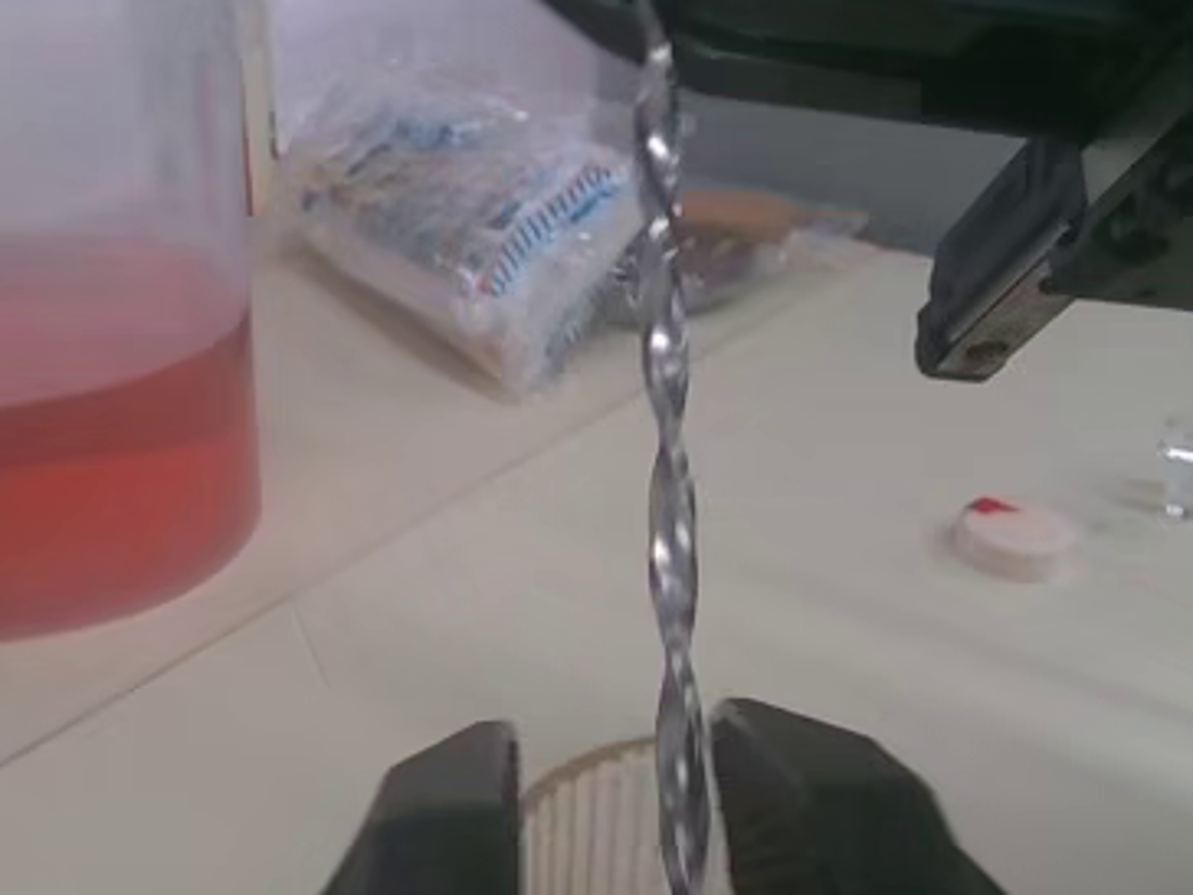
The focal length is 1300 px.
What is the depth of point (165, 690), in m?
0.362
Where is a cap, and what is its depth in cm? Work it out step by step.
Position in the image: (1011, 536)
Edges: (953, 516), (1063, 559)
Span in pixels = sqrt((1063 - 953)**2 + (559 - 516)**2) = 118 px
Physical span ~ 3.7 cm
Depth = focal length * physical span / span in pixels = 1300 * 3.7 / 118 = 40.8 cm
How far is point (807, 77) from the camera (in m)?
0.127
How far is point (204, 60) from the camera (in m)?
0.356
